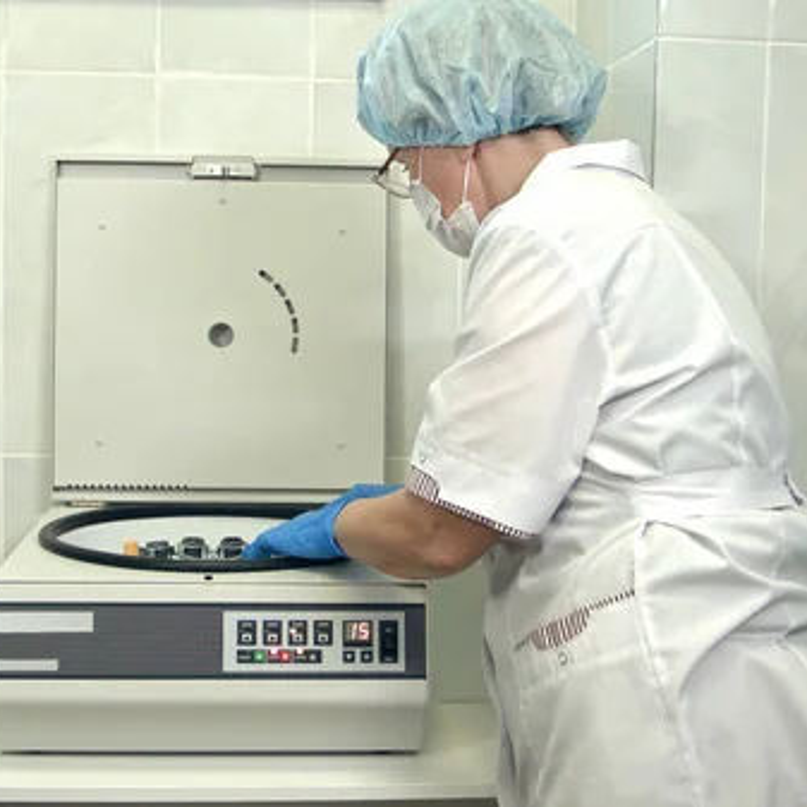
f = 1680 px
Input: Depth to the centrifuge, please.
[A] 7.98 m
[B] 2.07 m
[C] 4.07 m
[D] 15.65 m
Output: B
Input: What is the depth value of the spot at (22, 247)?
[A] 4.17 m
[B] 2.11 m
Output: B
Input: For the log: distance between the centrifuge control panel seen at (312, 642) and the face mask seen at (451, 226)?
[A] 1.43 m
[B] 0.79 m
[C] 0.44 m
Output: C
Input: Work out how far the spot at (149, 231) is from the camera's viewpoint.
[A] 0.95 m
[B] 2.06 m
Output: B
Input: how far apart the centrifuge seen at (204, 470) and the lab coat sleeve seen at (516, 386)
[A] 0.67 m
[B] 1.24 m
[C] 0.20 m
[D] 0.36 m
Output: A
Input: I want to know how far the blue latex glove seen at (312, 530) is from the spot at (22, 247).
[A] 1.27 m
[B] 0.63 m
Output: B
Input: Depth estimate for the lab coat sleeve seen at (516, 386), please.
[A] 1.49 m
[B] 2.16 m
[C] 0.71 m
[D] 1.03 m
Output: A
